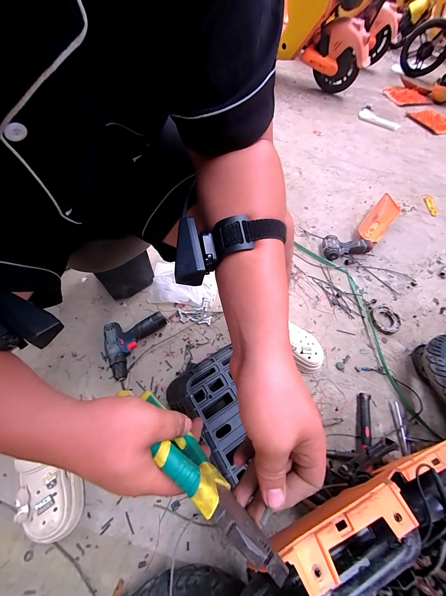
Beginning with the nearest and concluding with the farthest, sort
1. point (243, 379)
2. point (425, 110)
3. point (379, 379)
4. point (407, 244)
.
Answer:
1. point (243, 379)
2. point (379, 379)
3. point (407, 244)
4. point (425, 110)

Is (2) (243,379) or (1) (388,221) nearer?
(2) (243,379)

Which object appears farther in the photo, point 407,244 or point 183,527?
point 407,244

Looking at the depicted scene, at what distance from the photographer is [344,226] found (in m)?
1.120

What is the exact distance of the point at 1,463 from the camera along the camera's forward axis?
593 mm

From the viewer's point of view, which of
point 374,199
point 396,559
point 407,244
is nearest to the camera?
point 396,559

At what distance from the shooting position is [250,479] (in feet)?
0.690

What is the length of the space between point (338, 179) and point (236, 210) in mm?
1394

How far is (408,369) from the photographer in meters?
0.772

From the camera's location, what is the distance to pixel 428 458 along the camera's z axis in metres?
0.407

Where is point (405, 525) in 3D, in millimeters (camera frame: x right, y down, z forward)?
(253, 316, 320)

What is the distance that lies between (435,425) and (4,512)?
1.168 metres

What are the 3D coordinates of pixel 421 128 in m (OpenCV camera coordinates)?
(1.442, -1.230, 1.669)

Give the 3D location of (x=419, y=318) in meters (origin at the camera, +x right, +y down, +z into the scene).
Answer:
(0.758, 0.077, 0.886)

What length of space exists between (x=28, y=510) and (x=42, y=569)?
0.442 feet

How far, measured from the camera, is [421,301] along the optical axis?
3.030 ft

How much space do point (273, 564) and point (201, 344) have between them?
615 millimetres

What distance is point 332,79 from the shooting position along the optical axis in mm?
1889

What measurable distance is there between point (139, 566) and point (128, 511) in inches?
3.86

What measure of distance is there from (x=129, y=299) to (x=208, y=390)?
0.513 m

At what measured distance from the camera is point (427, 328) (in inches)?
33.89

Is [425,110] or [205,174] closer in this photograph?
[205,174]

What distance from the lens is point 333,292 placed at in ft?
3.005
